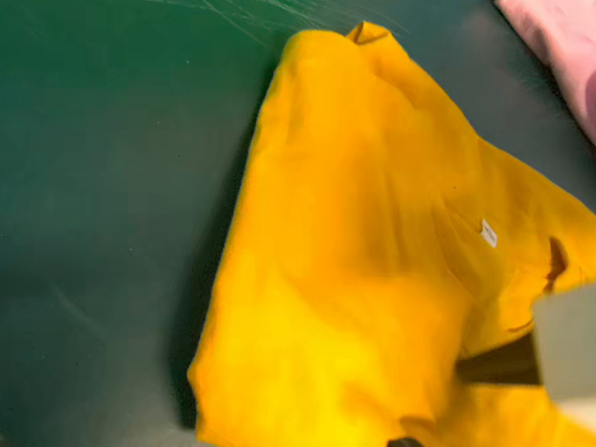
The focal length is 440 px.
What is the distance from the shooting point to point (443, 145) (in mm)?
278

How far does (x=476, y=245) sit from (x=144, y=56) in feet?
0.676

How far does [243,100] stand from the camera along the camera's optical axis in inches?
8.06

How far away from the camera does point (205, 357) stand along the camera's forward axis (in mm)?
158

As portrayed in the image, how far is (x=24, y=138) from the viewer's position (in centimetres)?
14.0

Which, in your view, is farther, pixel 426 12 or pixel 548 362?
pixel 426 12

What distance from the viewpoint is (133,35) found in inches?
6.84

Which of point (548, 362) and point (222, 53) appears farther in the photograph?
point (222, 53)

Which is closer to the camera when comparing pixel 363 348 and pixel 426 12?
pixel 363 348

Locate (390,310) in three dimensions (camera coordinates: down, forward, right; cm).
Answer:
(3.7, 22.4, 4.0)

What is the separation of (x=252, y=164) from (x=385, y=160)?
3.25 inches

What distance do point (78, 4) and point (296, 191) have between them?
12.1cm

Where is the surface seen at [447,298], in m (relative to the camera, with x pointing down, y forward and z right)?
(0.035, 0.251, 0.073)

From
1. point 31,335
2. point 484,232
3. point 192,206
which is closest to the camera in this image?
point 31,335

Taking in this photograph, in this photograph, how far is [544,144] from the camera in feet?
1.249

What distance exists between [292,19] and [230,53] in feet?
0.169

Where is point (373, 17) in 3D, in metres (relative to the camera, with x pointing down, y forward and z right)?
(-0.121, 0.281, 0.045)

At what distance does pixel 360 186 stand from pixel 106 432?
5.91 inches

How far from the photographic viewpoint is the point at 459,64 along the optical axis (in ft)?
1.088

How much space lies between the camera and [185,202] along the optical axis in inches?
6.93

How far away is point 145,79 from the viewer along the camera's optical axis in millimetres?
174

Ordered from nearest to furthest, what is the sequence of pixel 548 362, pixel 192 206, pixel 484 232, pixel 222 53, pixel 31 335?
1. pixel 31 335
2. pixel 548 362
3. pixel 192 206
4. pixel 222 53
5. pixel 484 232

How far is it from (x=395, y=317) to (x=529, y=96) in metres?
0.249
